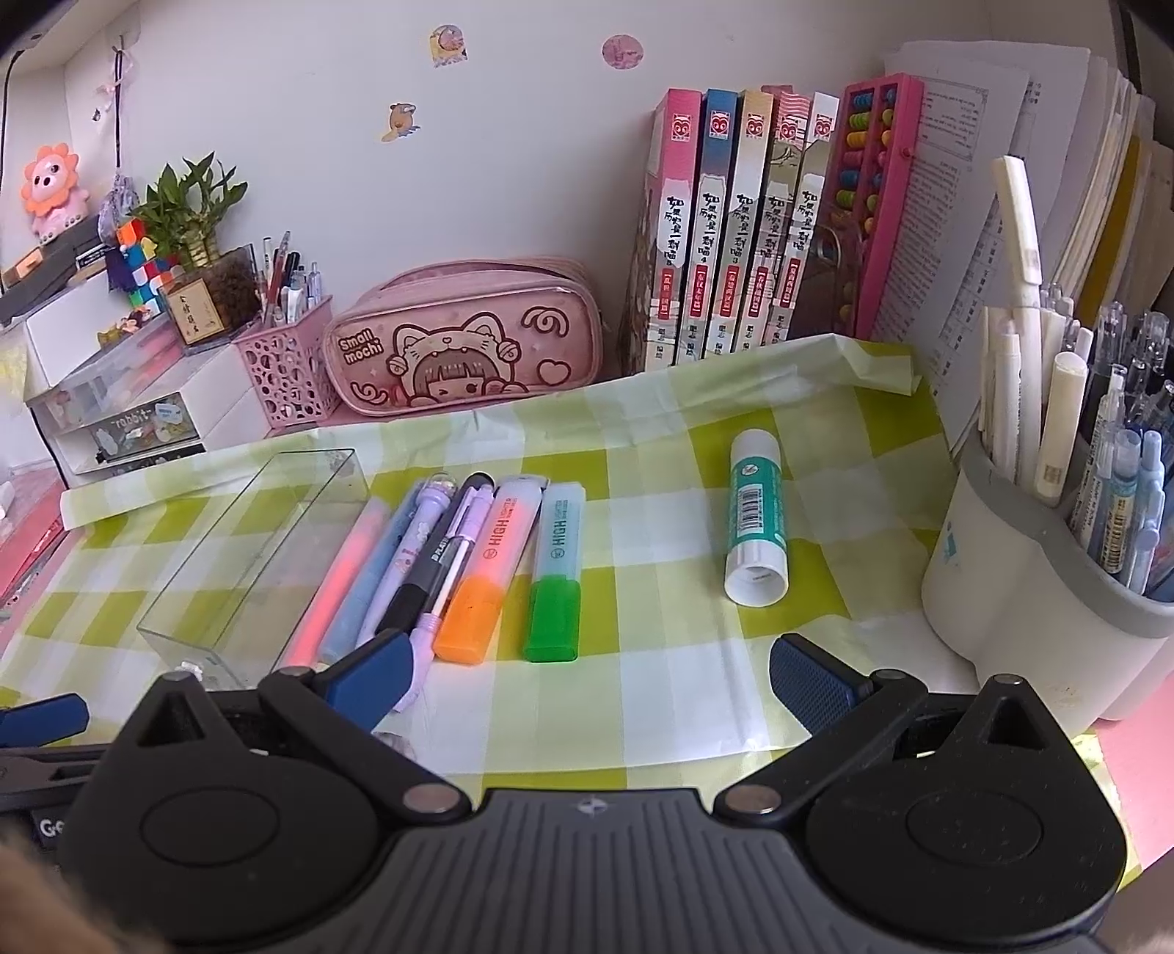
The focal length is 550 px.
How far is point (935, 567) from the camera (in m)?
0.215
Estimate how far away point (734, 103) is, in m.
0.227
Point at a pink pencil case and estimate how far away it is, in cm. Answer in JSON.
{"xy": [470, 346], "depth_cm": 40.5}
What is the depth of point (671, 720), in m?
0.211
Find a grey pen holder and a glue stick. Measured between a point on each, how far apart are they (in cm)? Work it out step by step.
Grey pen holder: pixel (1028, 580), depth ~ 15.3 cm
Glue stick: pixel (756, 514), depth ~ 25.9 cm
Offset across the image ~ 8.4 cm
Depth offset = 25.9 - 15.3 = 10.6 cm
Distance = sqrt(offset across the image**2 + depth offset**2) = sqrt(8.4**2 + 10.6**2) = 13.5 cm
